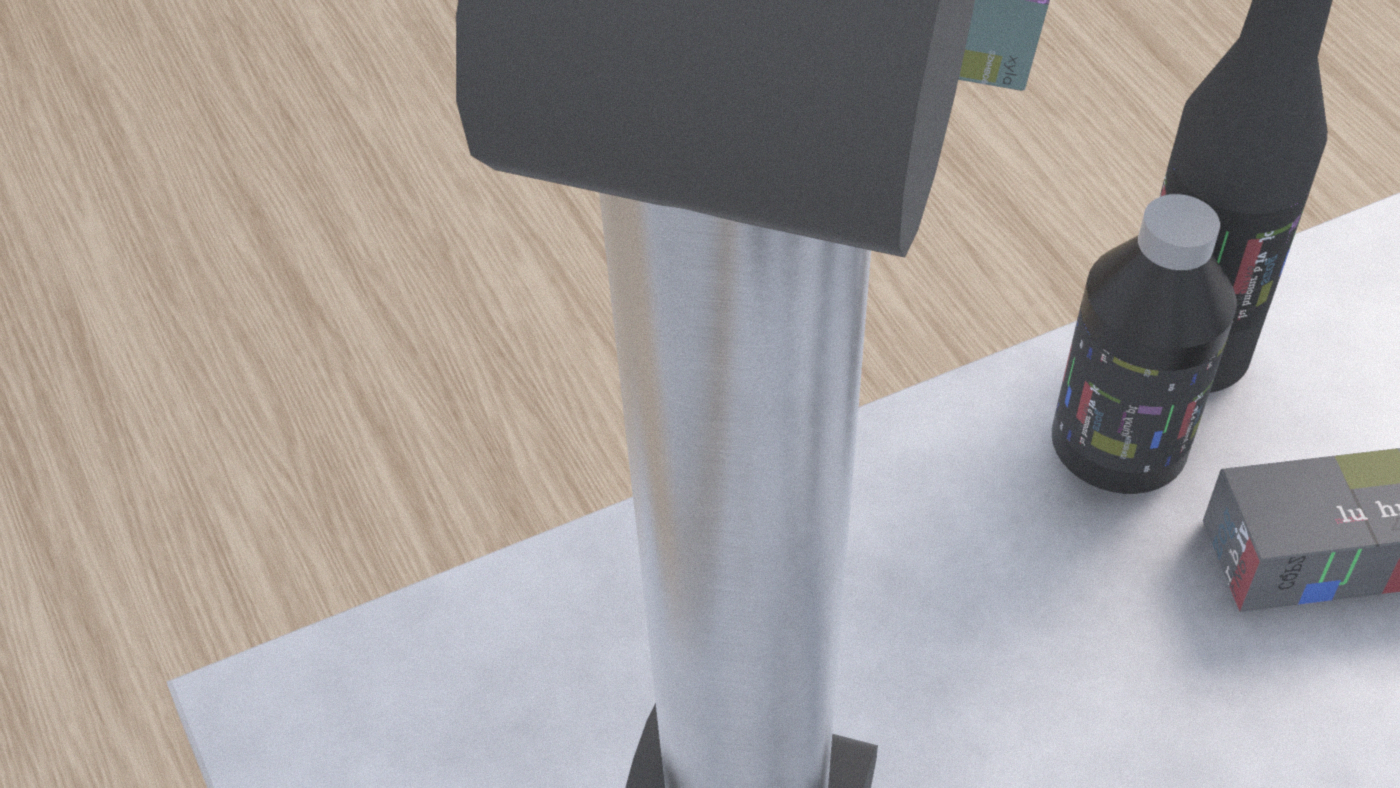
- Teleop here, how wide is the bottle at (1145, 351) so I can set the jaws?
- 60 millimetres.
